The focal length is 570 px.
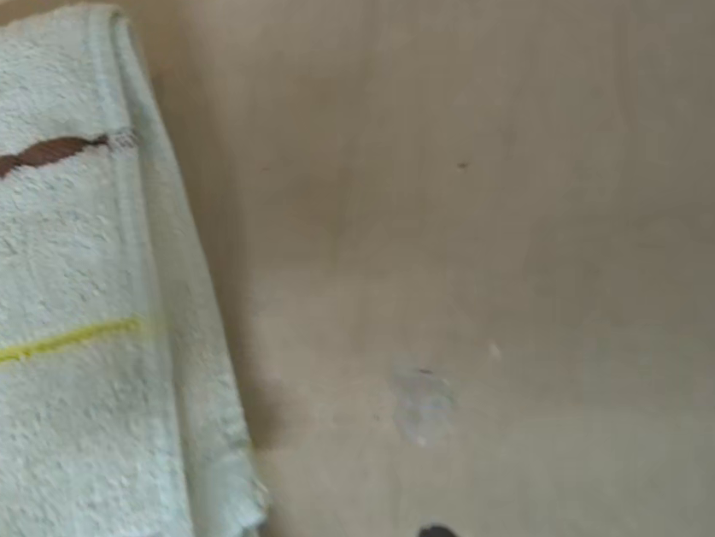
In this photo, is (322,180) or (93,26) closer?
(93,26)

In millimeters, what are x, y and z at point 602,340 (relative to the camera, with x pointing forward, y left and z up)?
(169, -58, -16)

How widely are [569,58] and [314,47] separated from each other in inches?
2.72

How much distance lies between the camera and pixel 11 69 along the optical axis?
0.142 meters

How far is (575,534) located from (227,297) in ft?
0.336

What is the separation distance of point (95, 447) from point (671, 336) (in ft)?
0.474

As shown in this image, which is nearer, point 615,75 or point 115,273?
point 115,273

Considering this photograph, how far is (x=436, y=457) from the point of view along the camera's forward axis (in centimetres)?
16.5

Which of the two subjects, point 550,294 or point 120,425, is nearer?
point 120,425

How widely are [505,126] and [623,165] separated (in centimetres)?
3.0

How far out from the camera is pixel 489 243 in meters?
0.171

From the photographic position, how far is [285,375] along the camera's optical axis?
16.7cm

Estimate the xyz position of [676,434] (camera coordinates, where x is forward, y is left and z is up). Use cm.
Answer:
(16.7, -7.2, -3.6)

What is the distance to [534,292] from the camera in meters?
0.170

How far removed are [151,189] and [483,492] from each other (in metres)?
0.113

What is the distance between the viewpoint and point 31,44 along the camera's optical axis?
14.3cm

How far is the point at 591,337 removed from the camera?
169mm

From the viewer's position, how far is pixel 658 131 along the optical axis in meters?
0.175

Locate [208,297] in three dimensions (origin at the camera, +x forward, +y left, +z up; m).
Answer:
(0.154, 0.041, -0.007)

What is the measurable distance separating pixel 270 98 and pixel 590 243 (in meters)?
0.094

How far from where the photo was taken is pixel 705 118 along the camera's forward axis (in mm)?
175
